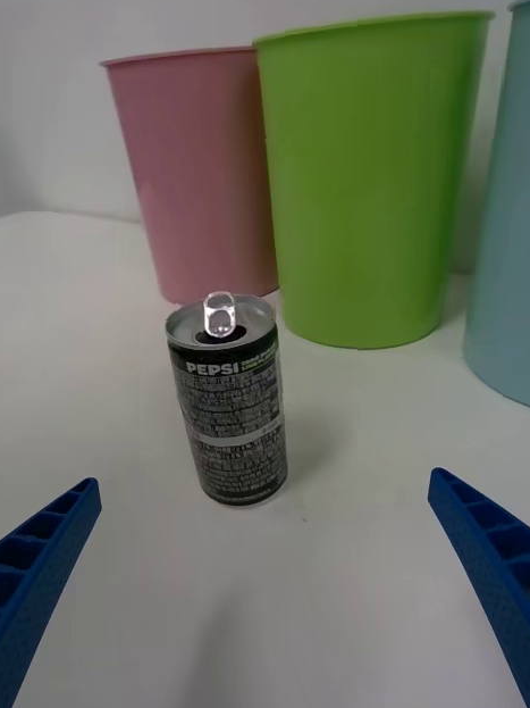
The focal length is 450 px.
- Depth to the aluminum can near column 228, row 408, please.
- About 204 millimetres
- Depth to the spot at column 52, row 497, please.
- About 259 millimetres
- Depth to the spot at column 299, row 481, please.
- About 255 millimetres
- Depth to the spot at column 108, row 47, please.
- About 614 millimetres
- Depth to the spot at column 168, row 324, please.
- About 208 millimetres
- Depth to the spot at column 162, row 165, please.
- About 388 millimetres
